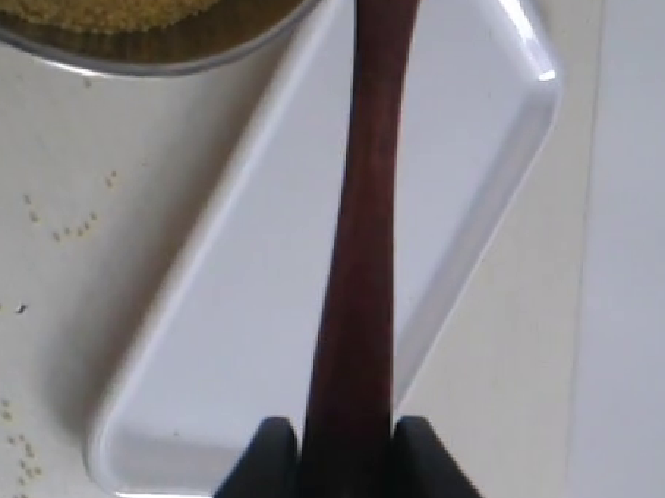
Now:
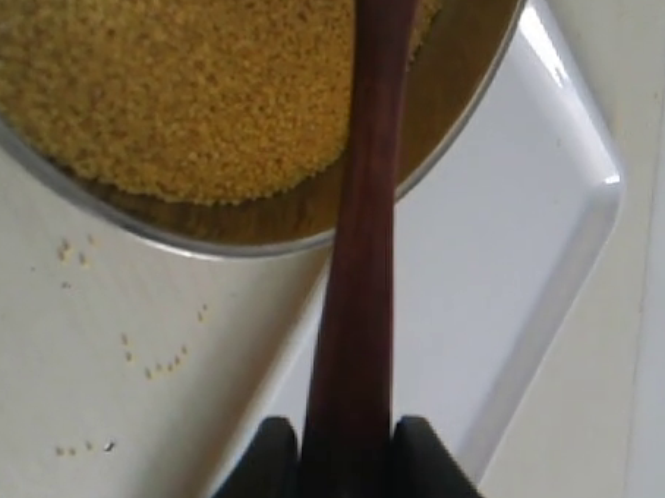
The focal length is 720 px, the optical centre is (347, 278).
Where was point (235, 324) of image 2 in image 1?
[147, 194]
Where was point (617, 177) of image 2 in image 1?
[553, 74]
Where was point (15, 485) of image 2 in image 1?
out of view
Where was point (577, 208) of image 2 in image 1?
[514, 105]
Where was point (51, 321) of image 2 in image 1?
out of view
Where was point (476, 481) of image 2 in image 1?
[414, 374]
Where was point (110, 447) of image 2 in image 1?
[21, 309]
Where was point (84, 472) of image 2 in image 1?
out of view
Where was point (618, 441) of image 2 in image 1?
[564, 350]
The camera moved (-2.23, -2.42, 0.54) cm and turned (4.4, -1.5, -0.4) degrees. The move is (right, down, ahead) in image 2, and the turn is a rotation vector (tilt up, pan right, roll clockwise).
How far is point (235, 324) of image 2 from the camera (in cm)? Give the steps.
In image 1: (147, 194)
Lens distortion: small
Corrected for the turn = (147, 194) rotated by (-4.4, 1.5, 0.4) degrees = (169, 249)
Parallax in y = 249 - 324 = -75 px
Pixels from centre = 249 - 278 = -29 px
Depth = (focal length * move down - pixels from centre * move ahead) / parallax = (720 * (-2.42) - (-29) * 0.54) / (-75) = (-1742.4 - (-15.66)) / (-75) = -1726.74 / (-75) = 23.0 cm
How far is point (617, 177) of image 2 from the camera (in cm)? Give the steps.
In image 1: (553, 74)
Lens distortion: small
Corrected for the turn = (553, 74) rotated by (-4.4, 1.5, 0.4) degrees = (571, 133)
Parallax in x = 571 - 617 = -46 px
Pixels from centre = 571 - 347 = 224 px
Depth = (focal length * move right - pixels from centre * move ahead) / parallax = (720 * (-2.23) - 224 * 0.54) / (-46) = (-1605.6 - 120.96) / (-46) = -1726.56 / (-46) = 37.5 cm
